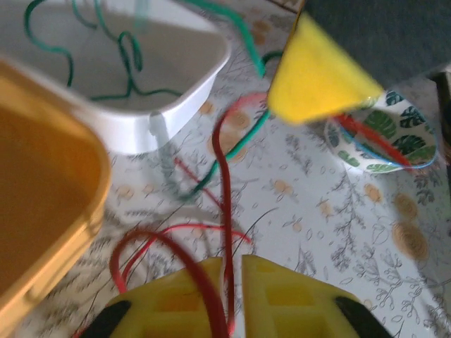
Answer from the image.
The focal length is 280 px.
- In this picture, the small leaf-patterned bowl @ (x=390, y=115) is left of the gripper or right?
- Right.
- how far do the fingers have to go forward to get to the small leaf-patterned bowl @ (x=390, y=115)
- About 239 millimeters.
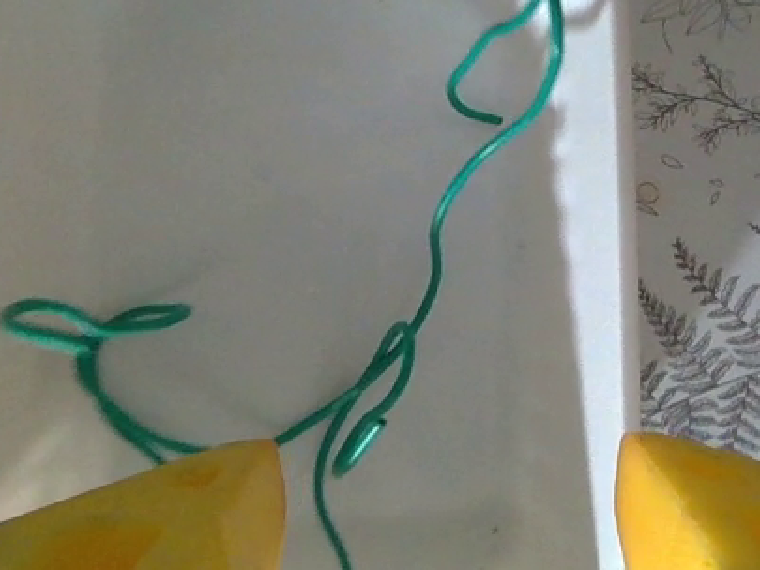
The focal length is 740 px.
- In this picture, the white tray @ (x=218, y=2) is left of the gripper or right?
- Left.
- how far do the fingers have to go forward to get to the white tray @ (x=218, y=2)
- About 172 millimeters.
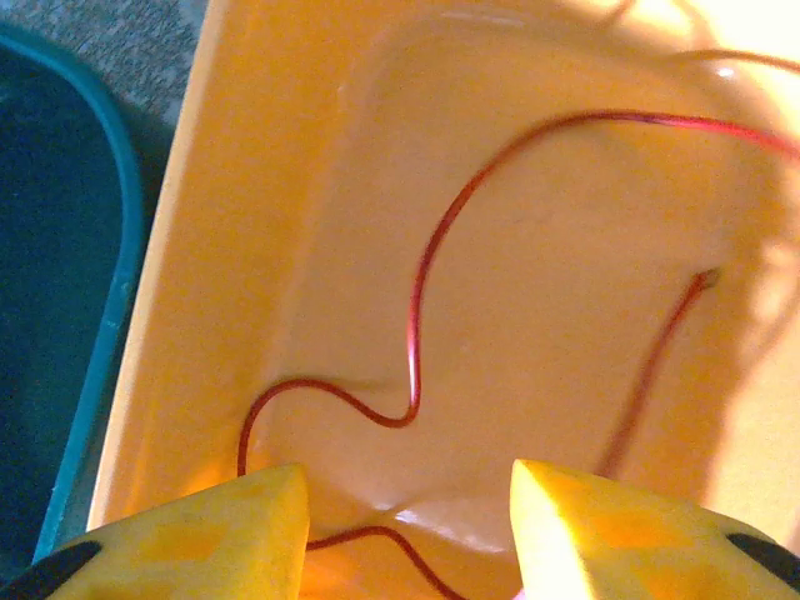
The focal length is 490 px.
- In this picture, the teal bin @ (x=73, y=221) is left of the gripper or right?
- Left.
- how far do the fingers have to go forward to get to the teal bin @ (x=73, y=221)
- About 131 millimeters.
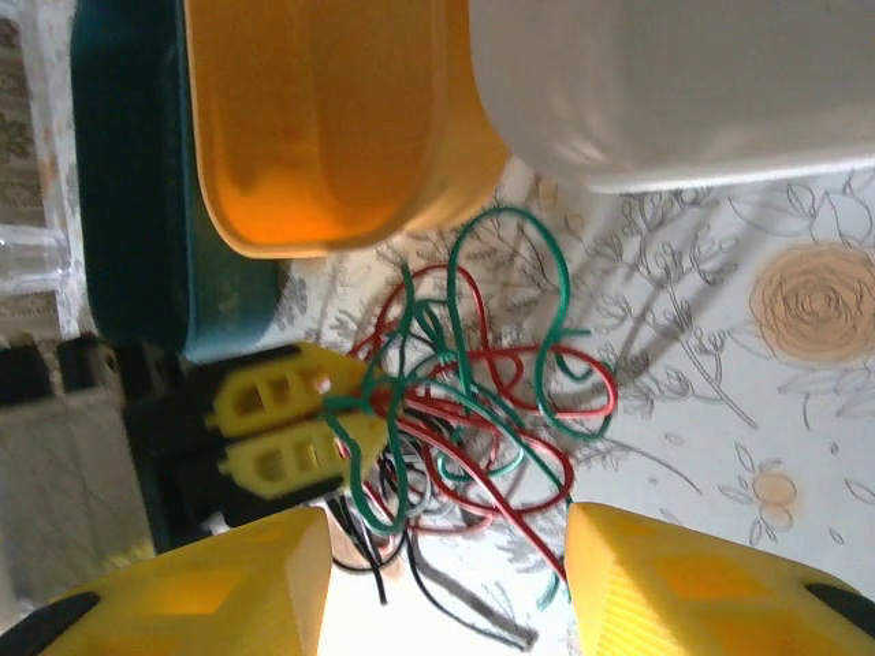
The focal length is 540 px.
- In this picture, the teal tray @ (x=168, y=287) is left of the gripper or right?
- Left.
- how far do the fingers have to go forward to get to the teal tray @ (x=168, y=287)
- About 329 millimeters.
